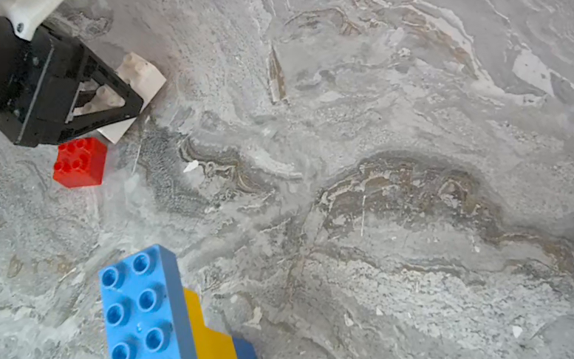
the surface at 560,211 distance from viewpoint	31.1 cm
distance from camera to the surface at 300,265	34.1 cm
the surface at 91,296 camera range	37.3 cm
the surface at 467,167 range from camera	33.5 cm
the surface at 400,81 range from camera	37.0 cm
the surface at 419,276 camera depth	31.9 cm
